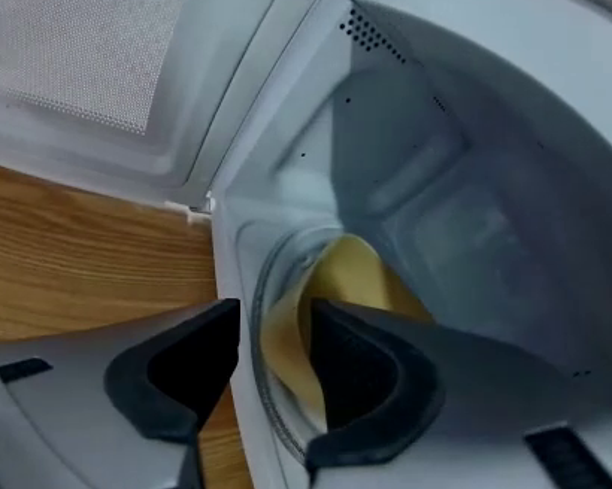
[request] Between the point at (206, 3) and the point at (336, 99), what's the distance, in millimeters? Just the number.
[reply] 104
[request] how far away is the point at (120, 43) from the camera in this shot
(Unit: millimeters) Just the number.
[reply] 69
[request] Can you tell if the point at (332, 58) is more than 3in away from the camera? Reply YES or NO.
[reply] YES.
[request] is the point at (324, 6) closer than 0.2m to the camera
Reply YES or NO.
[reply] YES.
